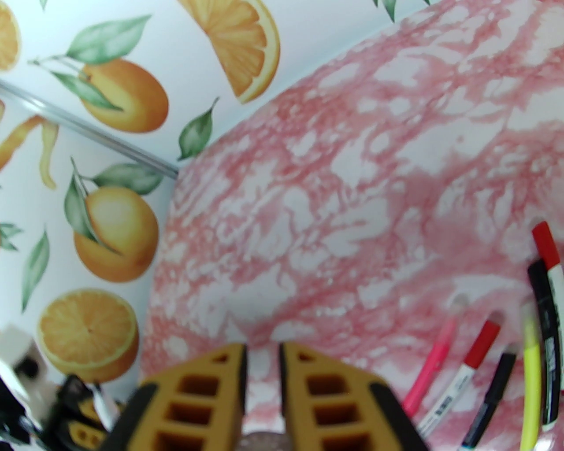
greater camera distance (point column 466, row 181, point column 314, row 170) - Point column 314, row 170.
farthest of point column 315, row 140 and point column 257, row 142 - Point column 257, row 142.
point column 309, row 236 farther than point column 340, row 313 by - 0.08m.
depth to point column 307, row 11 - 0.40m.
point column 340, row 313 to point column 309, row 236 dist - 0.11m.
